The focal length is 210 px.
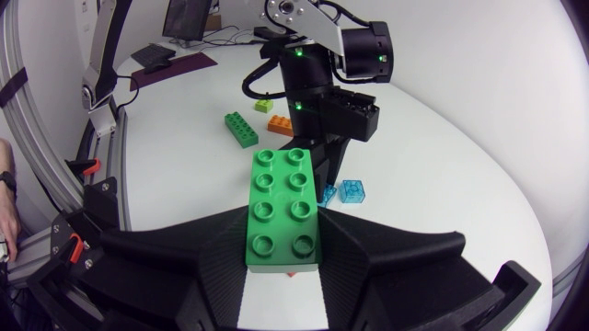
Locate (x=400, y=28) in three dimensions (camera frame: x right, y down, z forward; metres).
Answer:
(0.419, -0.467, 0.583)

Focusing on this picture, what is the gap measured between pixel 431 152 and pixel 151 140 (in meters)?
0.64

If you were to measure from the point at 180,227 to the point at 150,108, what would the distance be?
1.803 feet

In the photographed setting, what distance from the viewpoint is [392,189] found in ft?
1.08

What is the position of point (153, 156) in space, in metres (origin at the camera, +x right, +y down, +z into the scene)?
(-0.255, 0.004, 0.343)

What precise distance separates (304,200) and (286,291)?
0.17m

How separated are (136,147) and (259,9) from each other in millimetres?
361

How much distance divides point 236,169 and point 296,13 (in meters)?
0.25

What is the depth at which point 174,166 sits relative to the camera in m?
0.33

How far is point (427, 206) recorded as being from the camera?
0.30 metres

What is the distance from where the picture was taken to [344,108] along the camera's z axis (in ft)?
0.63

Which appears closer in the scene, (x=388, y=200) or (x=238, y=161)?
(x=388, y=200)

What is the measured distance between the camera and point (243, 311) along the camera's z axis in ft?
0.60

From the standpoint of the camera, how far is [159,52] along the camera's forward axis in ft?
2.72

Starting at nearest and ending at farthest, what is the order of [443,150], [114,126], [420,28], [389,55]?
[389,55] < [114,126] < [443,150] < [420,28]

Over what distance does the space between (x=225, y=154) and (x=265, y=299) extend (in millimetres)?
250

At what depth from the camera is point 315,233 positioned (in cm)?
9.2

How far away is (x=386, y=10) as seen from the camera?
59.1 centimetres

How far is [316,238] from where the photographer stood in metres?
0.09

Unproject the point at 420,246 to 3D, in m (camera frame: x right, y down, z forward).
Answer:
(0.030, 0.021, 0.037)

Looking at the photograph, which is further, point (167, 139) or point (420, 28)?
point (420, 28)

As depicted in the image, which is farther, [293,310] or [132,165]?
[132,165]

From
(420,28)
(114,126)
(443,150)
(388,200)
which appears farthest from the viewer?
(420,28)
